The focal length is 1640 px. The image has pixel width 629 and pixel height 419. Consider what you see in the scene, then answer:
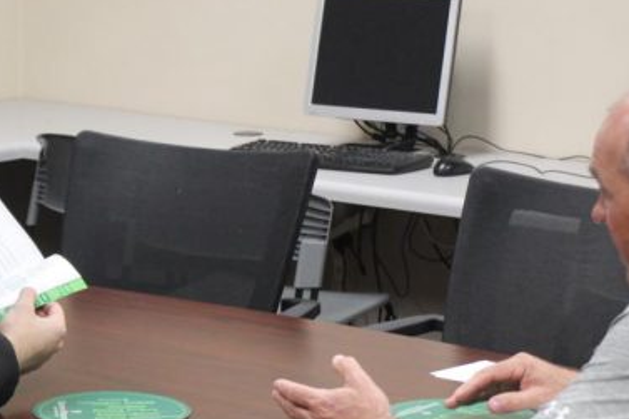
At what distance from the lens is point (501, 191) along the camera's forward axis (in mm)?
2959

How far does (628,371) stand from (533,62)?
282 centimetres

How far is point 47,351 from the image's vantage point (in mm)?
2196

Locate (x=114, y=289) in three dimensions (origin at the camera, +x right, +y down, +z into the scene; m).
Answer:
(-0.37, 0.15, 3.02)

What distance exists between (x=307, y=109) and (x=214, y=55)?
66 centimetres

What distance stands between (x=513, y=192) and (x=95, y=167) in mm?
823

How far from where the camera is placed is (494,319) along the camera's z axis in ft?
9.65

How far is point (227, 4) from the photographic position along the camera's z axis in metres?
4.98

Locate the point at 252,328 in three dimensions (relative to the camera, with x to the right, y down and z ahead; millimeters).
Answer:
(-98, 189, 2621)

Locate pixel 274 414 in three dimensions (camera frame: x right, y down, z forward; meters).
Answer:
(-0.05, 0.27, 2.15)

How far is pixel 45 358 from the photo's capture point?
2.21 metres

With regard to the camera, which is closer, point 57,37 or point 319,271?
point 319,271

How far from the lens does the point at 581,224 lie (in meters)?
2.84

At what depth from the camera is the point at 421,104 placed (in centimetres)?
437

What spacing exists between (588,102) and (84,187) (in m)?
1.72

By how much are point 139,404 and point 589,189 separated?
1.01 metres

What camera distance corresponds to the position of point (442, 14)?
437 cm

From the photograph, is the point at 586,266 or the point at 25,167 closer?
the point at 586,266

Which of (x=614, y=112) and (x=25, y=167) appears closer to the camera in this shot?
(x=614, y=112)

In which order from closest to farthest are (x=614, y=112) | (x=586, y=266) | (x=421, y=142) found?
(x=614, y=112)
(x=586, y=266)
(x=421, y=142)

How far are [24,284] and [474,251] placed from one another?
94 cm

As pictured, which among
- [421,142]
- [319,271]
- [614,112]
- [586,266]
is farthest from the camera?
[421,142]

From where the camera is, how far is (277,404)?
217 centimetres
